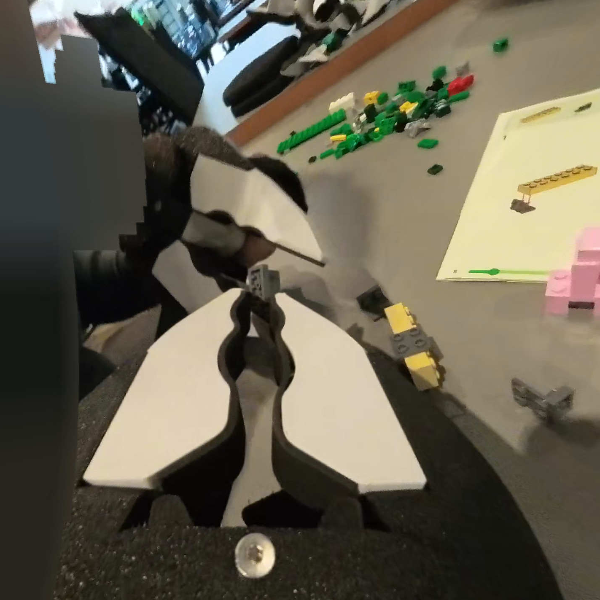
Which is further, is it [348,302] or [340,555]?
[348,302]

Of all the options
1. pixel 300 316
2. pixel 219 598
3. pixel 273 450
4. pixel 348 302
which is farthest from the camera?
pixel 348 302

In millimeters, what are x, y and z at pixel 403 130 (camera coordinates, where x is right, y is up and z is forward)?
(97, 165, 361)

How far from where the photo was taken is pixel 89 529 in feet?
0.162

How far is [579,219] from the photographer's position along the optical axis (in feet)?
0.666

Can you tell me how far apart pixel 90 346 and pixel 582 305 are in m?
0.589

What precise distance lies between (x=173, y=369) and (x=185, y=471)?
30mm

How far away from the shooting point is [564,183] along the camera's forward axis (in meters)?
0.225

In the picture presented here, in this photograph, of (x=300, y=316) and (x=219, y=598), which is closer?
(x=219, y=598)

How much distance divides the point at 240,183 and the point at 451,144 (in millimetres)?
223

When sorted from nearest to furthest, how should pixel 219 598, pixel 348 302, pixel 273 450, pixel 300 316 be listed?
pixel 219 598 < pixel 273 450 < pixel 300 316 < pixel 348 302

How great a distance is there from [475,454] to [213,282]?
13.1cm

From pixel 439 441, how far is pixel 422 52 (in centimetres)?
53.7

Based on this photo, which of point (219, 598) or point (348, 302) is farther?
point (348, 302)

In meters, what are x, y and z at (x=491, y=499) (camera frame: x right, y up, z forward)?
(0.034, -0.036, 0.063)

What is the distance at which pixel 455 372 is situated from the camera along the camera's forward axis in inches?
6.89

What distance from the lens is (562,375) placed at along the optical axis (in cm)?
15.5

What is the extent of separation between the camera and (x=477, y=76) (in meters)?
0.364

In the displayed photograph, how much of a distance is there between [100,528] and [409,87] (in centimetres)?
47.0

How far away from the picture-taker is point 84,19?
0.800 m

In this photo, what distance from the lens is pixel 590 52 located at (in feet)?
0.995

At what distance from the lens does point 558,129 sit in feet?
0.853

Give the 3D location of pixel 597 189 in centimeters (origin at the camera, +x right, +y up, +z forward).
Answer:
(15.8, 5.8, 21.0)
